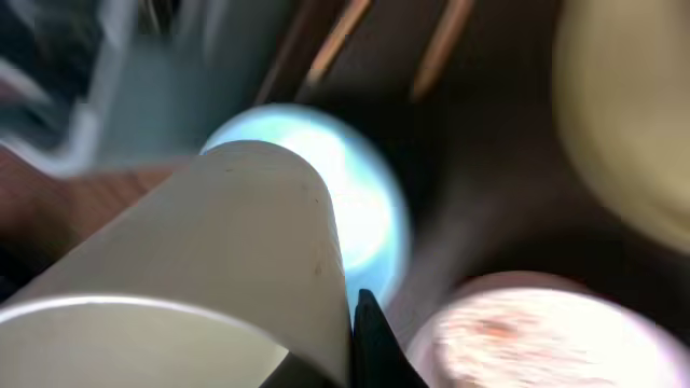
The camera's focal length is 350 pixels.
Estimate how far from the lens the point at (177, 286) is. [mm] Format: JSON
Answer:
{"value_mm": 62}
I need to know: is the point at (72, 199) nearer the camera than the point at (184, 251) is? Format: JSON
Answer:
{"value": false}
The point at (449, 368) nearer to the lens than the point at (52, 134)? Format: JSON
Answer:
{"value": false}
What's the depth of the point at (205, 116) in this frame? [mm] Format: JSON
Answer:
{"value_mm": 186}
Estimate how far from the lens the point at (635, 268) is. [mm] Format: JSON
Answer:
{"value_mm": 173}
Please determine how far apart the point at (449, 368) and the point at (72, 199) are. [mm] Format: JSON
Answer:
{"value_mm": 305}
